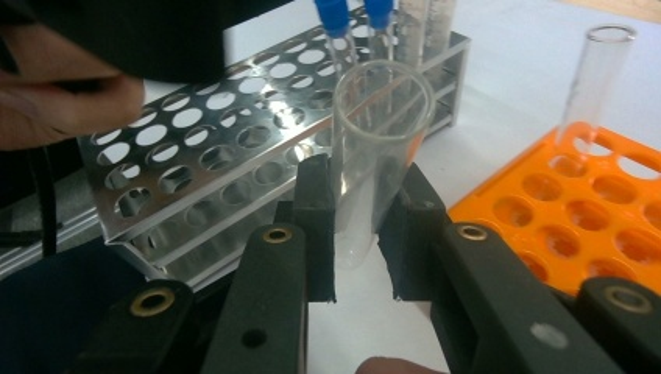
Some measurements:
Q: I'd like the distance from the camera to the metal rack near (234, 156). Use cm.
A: The depth is 18.2 centimeters.
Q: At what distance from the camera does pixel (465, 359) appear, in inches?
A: Maybe 2.6 inches.
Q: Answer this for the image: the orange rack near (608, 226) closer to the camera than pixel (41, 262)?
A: Yes.
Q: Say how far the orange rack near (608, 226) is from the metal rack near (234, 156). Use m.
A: About 0.182 meters.
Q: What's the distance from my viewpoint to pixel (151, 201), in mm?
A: 169 millimeters, roughly.
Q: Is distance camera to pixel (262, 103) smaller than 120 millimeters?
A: No.
